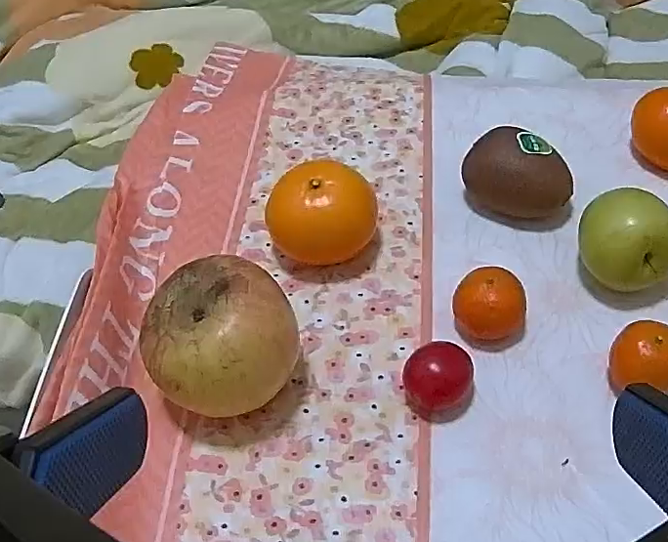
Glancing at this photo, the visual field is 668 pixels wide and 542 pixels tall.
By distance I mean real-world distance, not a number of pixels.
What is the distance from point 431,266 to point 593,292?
0.088 m

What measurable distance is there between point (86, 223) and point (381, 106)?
0.361 metres

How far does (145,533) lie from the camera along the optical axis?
0.301 meters

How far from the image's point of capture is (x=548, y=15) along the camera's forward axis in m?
0.815

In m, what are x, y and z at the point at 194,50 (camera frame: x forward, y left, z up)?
(0.848, 0.171, 0.265)

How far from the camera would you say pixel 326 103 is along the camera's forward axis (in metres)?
0.494

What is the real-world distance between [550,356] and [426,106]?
0.211m

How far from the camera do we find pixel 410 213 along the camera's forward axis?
418 millimetres

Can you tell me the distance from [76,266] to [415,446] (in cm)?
45.5

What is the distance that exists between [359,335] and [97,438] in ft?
0.804

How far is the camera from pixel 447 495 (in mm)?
303

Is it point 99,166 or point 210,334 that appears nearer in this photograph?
point 210,334

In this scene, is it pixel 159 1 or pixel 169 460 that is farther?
pixel 159 1

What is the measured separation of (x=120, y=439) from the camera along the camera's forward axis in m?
0.135

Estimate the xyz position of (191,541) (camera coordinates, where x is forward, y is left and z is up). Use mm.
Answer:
(297, 62, -117)

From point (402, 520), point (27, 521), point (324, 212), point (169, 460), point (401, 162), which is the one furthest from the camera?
point (401, 162)

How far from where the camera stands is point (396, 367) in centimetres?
35.0

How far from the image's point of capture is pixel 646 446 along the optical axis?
0.419 ft

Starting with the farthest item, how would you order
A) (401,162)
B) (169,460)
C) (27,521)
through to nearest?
(401,162)
(169,460)
(27,521)

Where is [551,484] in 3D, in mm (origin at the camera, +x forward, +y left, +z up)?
(301, -94, -95)

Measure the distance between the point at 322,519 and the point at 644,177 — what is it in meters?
0.285

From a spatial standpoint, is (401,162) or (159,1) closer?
(401,162)

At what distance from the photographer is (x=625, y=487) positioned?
0.970 ft
